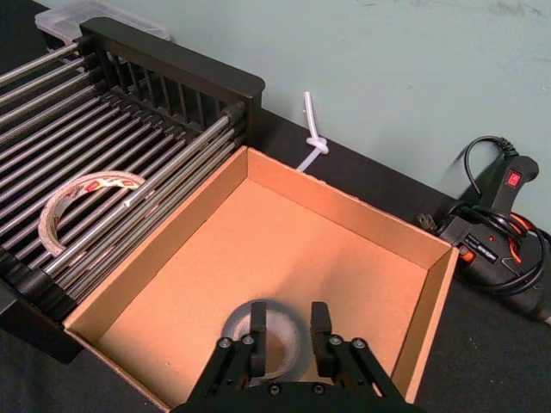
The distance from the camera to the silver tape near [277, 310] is 0.252 metres.
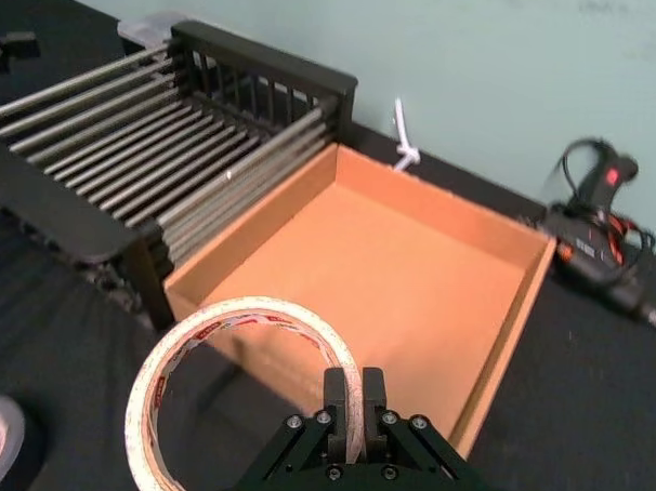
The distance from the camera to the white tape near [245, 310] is 0.193 metres.
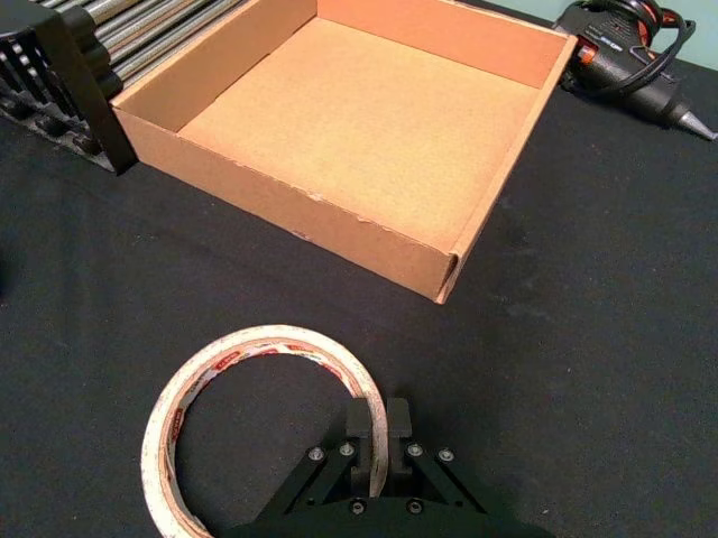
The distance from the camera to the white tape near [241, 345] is 0.191 metres.
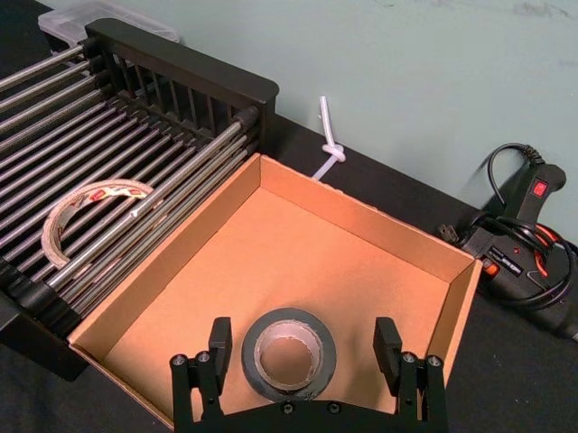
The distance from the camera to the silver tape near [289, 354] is 0.245 metres.
